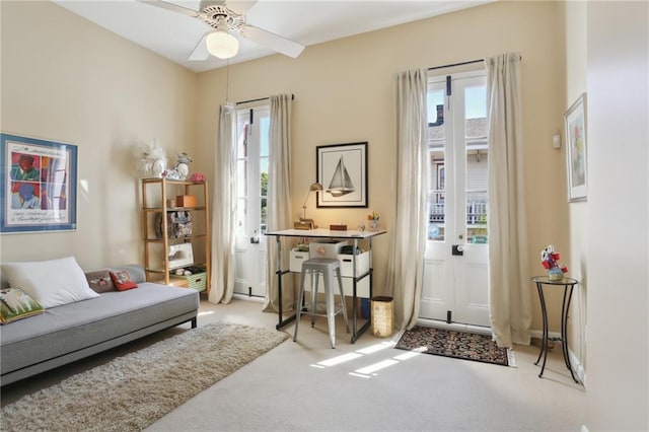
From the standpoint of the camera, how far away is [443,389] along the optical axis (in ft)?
7.70

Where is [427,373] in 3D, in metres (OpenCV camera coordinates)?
(0.77, 1.19, 2.58)

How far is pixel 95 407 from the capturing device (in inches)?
82.7

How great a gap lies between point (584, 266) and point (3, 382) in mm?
3945

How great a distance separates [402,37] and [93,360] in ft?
13.8

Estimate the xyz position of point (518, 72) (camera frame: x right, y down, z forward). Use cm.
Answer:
(176, -130, 311)

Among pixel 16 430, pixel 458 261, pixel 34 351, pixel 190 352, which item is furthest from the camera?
pixel 458 261

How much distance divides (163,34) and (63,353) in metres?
3.41

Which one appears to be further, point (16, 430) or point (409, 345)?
point (409, 345)

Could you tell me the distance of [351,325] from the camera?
3619 millimetres

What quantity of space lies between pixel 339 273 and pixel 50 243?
282cm

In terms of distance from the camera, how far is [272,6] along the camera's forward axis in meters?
3.34

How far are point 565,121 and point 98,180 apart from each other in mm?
4611

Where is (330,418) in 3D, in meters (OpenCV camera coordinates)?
(0.03, 1.20, 2.04)

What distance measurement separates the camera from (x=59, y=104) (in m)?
3.41

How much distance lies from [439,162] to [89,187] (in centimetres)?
372

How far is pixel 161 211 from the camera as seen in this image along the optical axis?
420 cm

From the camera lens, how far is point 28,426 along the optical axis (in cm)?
192

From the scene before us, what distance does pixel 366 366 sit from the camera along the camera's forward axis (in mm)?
2709

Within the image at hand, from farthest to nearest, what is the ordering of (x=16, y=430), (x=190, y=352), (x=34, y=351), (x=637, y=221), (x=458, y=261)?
(x=458, y=261) → (x=190, y=352) → (x=34, y=351) → (x=16, y=430) → (x=637, y=221)

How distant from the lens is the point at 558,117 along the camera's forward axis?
3.04 m

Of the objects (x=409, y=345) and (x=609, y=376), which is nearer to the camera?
(x=609, y=376)
